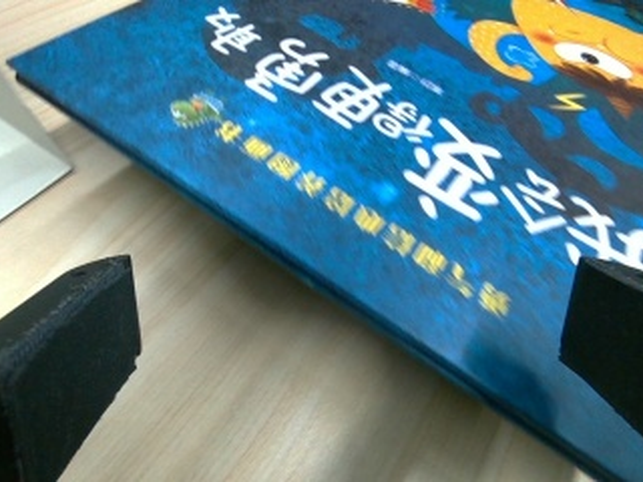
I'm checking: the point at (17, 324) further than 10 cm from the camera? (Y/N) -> N.
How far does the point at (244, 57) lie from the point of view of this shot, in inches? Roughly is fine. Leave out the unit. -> 6
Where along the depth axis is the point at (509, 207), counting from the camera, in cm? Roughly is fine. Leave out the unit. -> 13
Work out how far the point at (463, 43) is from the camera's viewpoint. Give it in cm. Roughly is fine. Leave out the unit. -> 20
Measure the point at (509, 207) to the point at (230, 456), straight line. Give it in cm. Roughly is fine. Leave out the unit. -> 11
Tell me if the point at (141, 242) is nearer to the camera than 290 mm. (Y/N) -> Y.
